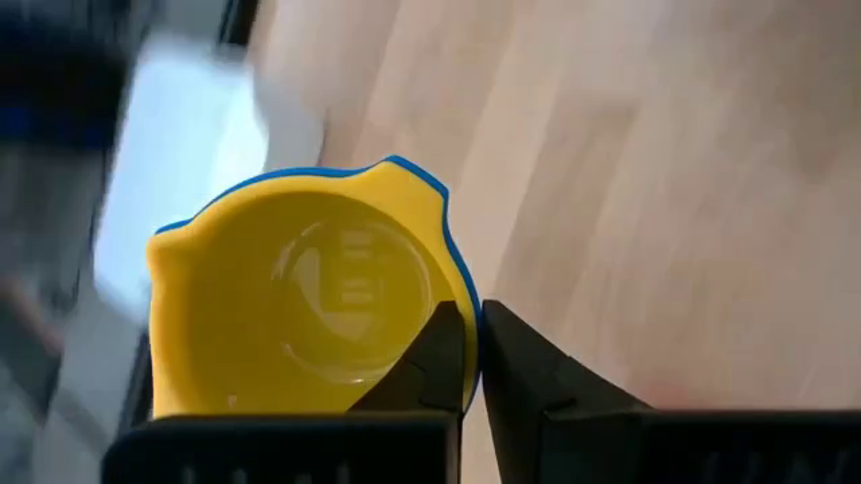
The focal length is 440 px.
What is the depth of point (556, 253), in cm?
26.5
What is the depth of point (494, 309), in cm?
9.8
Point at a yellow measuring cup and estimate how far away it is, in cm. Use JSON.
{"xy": [310, 269], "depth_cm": 12.7}
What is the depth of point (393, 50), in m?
0.326
